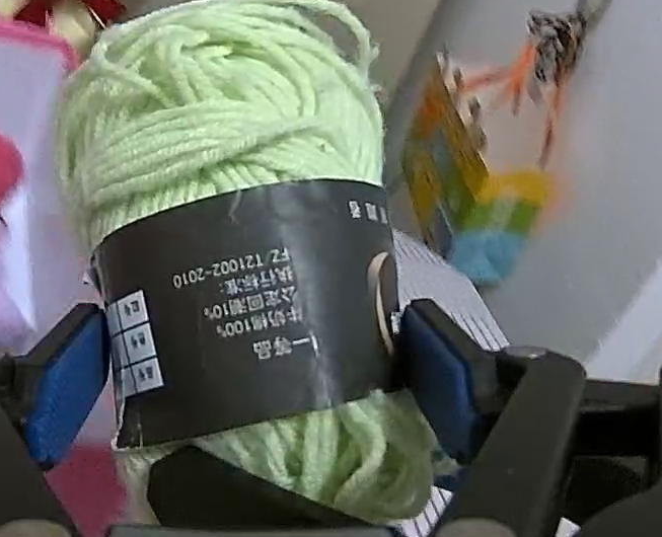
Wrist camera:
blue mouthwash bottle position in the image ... not in this picture
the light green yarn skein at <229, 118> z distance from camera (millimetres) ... 137
